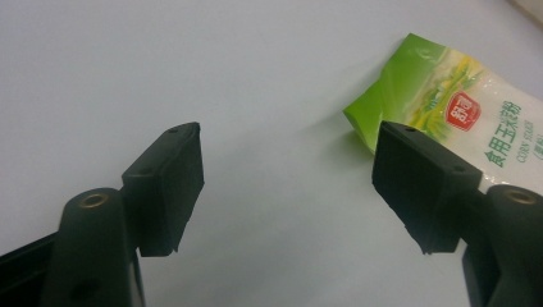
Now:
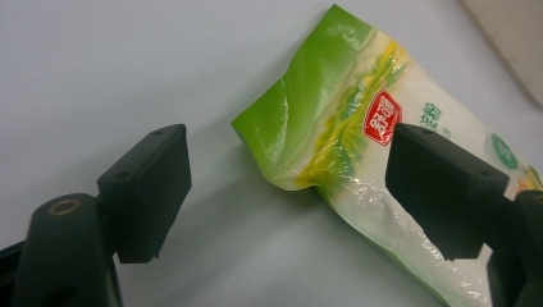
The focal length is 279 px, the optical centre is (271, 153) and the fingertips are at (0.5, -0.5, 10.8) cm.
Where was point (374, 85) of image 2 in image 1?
[452, 87]
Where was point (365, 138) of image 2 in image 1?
[447, 124]
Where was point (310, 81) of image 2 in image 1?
[397, 86]
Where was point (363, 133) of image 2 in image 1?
[445, 121]
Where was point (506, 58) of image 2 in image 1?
out of view
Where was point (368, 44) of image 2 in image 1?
[443, 59]
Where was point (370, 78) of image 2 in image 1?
[448, 82]
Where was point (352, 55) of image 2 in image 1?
[430, 68]
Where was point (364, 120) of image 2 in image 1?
[445, 112]
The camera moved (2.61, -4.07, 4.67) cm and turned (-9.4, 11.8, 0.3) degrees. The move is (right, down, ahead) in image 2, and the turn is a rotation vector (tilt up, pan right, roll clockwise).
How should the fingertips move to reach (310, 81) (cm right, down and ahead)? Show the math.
In image 1: (397, 86)
Lens distortion: small
Without the rotation = (397, 86) rotated by (9.4, -11.8, -0.3) degrees = (337, 41)
Shift in y = 41 - 81 = -40 px
Pixels from centre = 41 - 153 = -112 px
Depth = (focal length × move down - pixels from centre × move ahead) / shift = (279 × (-4.07) - (-112) × 4.67) / (-40) = (-1135.53 - (-523.04)) / (-40) = -612.49 / (-40) = 15.3 cm
Right of the camera = (x - centre x) × depth / focal length = (310 - 271) × 15.3 / 279 = 2.1 cm
Down from the camera = (y - centre y) × depth / focal length = (81 - 153) × 15.3 / 279 = -3.9 cm
From the fingertips = (right, down, depth) - fingertips = (2.1, -3.9, 15.3) - (0.5, -0.5, 10.8) = (1.6, -3.4, 4.5) cm
Between the fingers? no
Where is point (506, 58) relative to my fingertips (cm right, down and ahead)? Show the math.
In image 1: out of view, so can't triangulate
Estimated depth ≈ 24.5 cm
Right of the camera ≈ 20.9 cm
Down from the camera ≈ -8.5 cm
From the fingertips = (right, down, depth) - fingertips = (20.9, -8.5, 24.5) - (0.5, -0.5, 10.8) = (20.4, -8.0, 13.7) cm
Between the fingers? no
